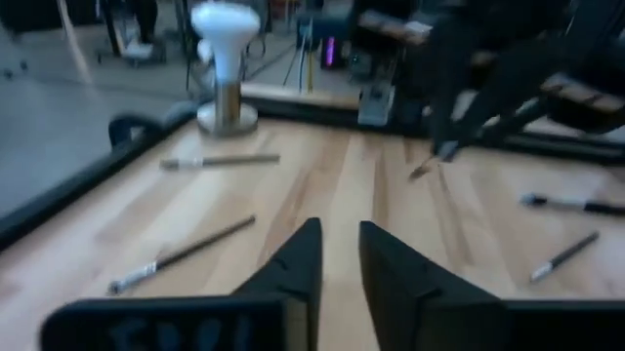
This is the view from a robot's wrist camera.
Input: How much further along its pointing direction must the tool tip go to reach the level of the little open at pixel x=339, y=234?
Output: The little open at pixel x=339, y=234 is 0.189 m ahead.
